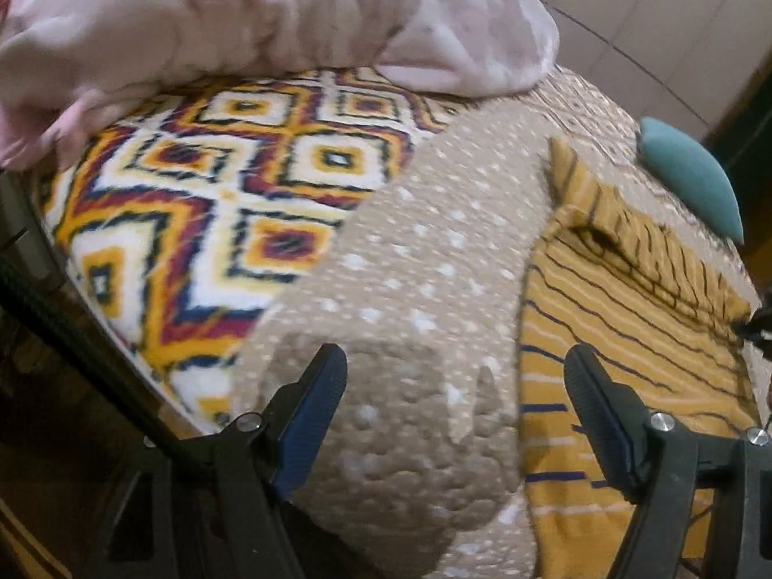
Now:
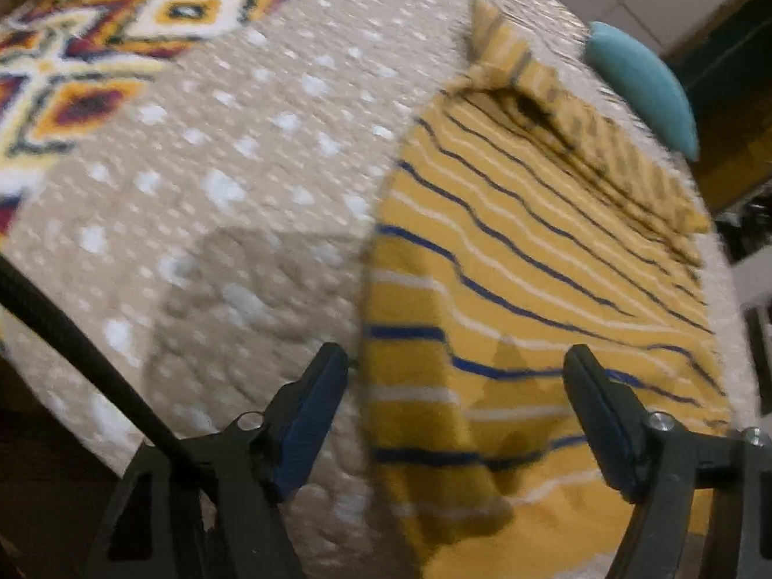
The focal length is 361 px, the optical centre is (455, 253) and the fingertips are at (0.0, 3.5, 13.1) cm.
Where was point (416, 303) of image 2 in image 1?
[547, 390]
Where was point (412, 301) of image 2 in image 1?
[545, 389]
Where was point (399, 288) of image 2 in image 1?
[537, 382]
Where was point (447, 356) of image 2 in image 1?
[569, 420]
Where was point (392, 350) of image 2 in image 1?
[537, 418]
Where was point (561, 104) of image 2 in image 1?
[625, 231]
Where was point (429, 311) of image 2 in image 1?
[556, 395]
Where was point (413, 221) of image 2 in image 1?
[539, 340]
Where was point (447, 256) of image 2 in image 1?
[560, 361]
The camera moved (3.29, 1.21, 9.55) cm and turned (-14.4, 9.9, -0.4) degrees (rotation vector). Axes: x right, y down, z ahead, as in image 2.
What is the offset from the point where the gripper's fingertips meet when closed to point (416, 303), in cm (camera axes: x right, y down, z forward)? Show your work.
Match in image 1: (547, 390)
Lens distortion: too large to triangulate
Depth ≈ 12.7 cm
Right of the camera = (x - centre x) × depth / focal length = (416 - 455) × 12.7 / 361 = -1.4 cm
Down from the camera = (y - centre y) × depth / focal length = (303 - 253) × 12.7 / 361 = 1.8 cm
Offset = (right, down, depth) - fingertips = (-1.4, 1.8, 12.7) - (0.0, 3.5, 13.1) = (-1.4, -1.7, -0.4) cm
Between the fingers? maybe
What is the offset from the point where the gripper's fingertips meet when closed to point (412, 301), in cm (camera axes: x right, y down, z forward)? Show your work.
Match in image 1: (545, 389)
Lens distortion: too large to triangulate
Depth ≈ 12.7 cm
Right of the camera = (x - centre x) × depth / focal length = (412 - 455) × 12.7 / 361 = -1.5 cm
Down from the camera = (y - centre y) × depth / focal length = (301 - 253) × 12.7 / 361 = 1.7 cm
Offset = (right, down, depth) - fingertips = (-1.5, 1.7, 12.7) - (0.0, 3.5, 13.1) = (-1.5, -1.8, -0.4) cm
Between the fingers? maybe
